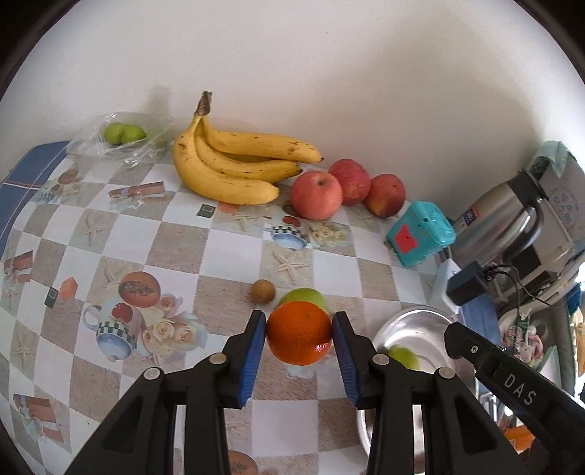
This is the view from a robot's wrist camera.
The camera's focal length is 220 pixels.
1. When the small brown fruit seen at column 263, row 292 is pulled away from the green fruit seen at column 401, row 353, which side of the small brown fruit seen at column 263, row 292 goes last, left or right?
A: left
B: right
B
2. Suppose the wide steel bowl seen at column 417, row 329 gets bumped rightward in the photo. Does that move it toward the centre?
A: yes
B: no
B
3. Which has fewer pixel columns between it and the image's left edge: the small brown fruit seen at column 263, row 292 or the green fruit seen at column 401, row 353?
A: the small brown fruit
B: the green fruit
A
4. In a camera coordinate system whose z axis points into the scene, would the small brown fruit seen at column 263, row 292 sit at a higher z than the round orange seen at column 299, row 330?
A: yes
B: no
A
